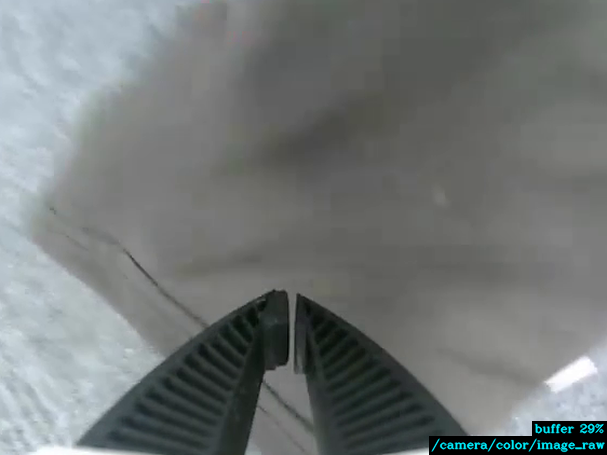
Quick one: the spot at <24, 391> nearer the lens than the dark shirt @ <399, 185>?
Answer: No.
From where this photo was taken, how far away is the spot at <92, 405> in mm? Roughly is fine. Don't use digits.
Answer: Two hundred thirty-five millimetres.
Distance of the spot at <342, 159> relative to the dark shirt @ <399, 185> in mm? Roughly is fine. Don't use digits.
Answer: Twenty-five millimetres.
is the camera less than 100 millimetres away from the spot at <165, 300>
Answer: No.
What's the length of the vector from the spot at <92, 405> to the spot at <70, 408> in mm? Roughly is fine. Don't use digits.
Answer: Ten millimetres.
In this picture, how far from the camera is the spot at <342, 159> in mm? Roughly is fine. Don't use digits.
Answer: One hundred ninety millimetres.
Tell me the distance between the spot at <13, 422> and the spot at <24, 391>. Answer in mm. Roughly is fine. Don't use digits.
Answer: Eighteen millimetres.
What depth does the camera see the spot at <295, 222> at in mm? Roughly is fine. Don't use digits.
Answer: One hundred ninety-four millimetres.
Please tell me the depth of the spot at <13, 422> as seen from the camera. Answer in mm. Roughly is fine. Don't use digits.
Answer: Two hundred thirty-eight millimetres.
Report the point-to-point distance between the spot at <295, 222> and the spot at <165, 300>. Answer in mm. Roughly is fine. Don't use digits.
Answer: Sixty-three millimetres.
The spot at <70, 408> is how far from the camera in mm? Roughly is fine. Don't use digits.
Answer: Two hundred thirty-six millimetres.
